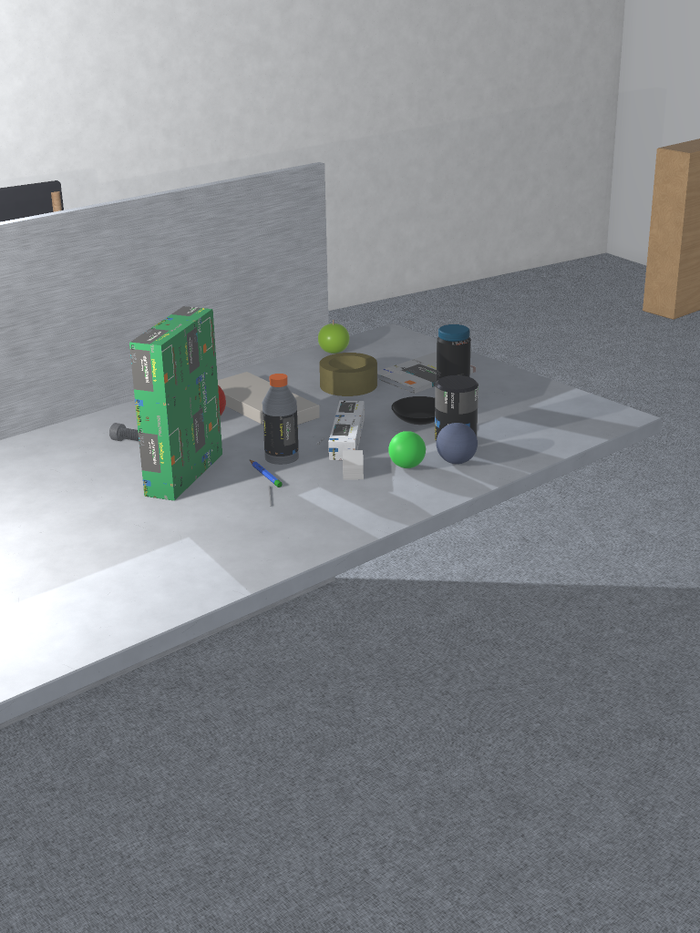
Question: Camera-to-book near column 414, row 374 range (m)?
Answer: Around 2.45m.

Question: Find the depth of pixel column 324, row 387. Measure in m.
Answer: Around 2.40m.

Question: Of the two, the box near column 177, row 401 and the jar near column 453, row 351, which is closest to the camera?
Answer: The box.

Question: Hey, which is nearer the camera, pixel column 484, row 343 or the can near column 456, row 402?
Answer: The can near column 456, row 402.

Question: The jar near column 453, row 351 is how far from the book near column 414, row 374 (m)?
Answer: Around 0.18m.

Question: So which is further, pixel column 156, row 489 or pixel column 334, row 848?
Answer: Pixel column 334, row 848.

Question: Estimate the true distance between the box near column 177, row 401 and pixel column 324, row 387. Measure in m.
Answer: Around 0.50m.

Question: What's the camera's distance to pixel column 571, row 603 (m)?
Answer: Around 3.14m.

